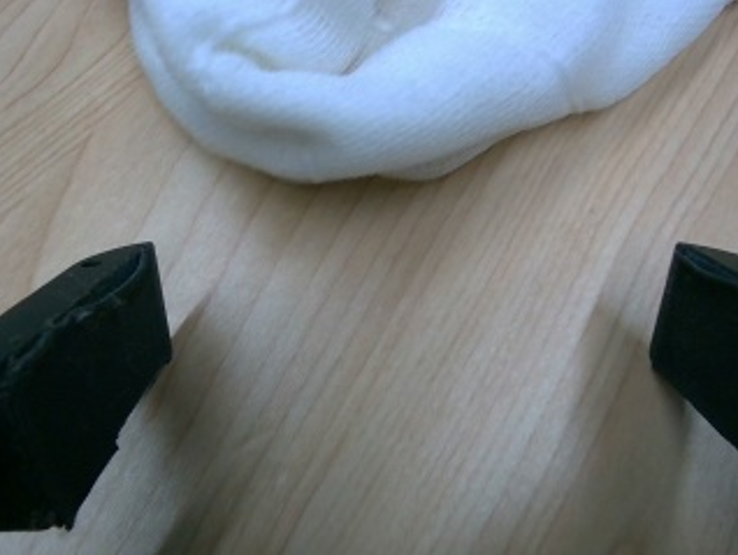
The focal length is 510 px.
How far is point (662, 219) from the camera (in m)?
0.107
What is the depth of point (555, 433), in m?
0.090
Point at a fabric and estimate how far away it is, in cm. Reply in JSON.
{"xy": [328, 87], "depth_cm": 9.0}
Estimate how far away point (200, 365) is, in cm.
9.4
